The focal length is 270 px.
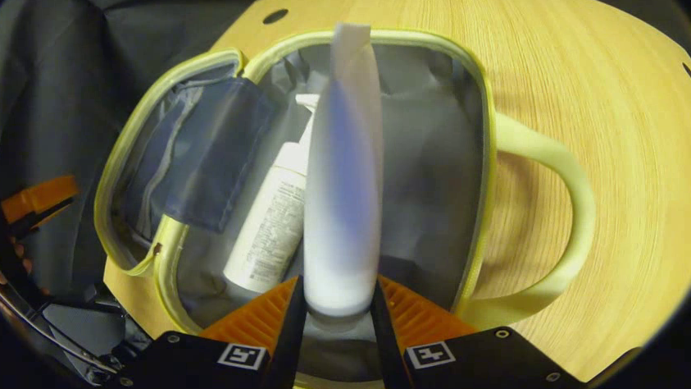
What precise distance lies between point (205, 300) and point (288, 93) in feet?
0.809

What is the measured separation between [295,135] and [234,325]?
8.16 inches

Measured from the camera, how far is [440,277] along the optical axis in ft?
0.570

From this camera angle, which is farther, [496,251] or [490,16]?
[490,16]

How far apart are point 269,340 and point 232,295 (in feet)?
0.483

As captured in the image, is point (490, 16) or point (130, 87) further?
point (130, 87)

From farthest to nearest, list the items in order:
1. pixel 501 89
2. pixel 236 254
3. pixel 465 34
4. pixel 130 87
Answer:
pixel 130 87
pixel 465 34
pixel 501 89
pixel 236 254

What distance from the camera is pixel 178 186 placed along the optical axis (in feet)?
0.594

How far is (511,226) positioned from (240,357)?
0.671 ft

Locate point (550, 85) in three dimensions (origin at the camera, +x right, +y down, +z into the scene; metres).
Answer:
(0.217, -0.118, 0.188)

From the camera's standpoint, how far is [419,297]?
0.390 ft

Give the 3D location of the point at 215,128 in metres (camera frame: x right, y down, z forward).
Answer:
(-0.110, -0.062, 0.198)

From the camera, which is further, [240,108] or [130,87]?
[130,87]

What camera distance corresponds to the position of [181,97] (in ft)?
0.950

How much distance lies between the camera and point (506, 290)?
0.557 ft

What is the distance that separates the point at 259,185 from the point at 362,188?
16.3 centimetres

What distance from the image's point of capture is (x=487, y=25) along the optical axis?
225 mm

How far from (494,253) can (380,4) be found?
1.254 ft

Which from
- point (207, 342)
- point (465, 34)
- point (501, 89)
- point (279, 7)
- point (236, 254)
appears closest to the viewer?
point (207, 342)

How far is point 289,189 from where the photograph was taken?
182 mm

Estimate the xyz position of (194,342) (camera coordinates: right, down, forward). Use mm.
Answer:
(-50, 60, 66)

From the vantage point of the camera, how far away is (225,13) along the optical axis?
41.7 centimetres

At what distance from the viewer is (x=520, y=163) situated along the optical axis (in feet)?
0.619
